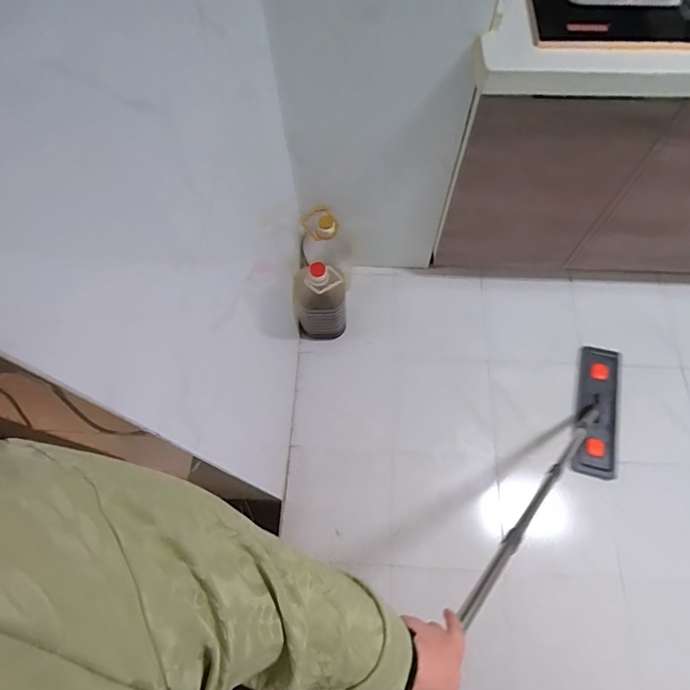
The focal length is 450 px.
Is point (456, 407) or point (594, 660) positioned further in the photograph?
point (456, 407)

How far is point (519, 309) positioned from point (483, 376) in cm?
27.1

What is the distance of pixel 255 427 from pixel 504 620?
0.851 meters

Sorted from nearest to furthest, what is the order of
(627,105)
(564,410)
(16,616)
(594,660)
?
(16,616)
(627,105)
(594,660)
(564,410)

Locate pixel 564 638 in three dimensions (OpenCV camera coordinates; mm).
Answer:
(553, 739, 1127)

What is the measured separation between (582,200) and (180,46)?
108.9 centimetres

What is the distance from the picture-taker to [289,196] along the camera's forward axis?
121.0 cm

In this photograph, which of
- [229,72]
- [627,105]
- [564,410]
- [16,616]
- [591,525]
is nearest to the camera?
[16,616]

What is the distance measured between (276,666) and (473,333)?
1.394 m

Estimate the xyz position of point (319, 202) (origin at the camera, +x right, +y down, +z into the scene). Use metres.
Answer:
(-0.071, -0.405, 1.272)

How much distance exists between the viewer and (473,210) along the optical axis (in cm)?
130.3

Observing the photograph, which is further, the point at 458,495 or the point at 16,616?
the point at 458,495

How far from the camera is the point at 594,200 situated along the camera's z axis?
3.900 ft

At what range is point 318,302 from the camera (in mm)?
1283

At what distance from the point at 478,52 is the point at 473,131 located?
188 mm

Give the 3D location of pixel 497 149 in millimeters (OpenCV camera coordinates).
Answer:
(365, -469, 1073)

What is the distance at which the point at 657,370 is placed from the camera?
1.442 meters

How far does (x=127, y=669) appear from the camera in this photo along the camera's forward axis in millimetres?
168

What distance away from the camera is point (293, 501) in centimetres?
131.6

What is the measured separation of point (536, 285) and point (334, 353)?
0.749m

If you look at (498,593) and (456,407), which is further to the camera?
(456,407)

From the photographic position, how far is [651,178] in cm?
110.0

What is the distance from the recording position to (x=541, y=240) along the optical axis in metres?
1.354
